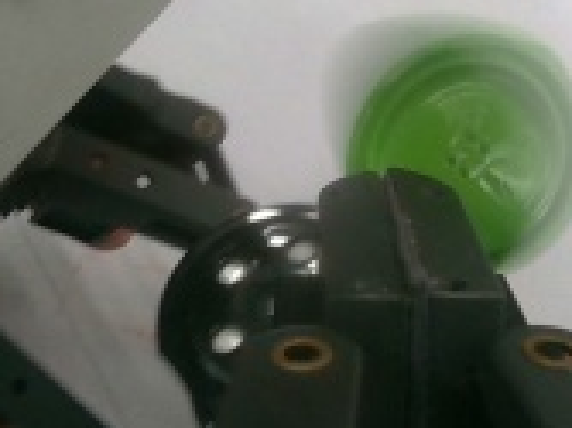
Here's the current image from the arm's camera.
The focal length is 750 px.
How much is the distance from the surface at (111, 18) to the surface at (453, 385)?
Looks like 5.8 cm.
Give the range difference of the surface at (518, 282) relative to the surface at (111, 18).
The surface at (518, 282) sits 14.6 cm further back.
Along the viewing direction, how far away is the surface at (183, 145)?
Approximately 16.3 cm.
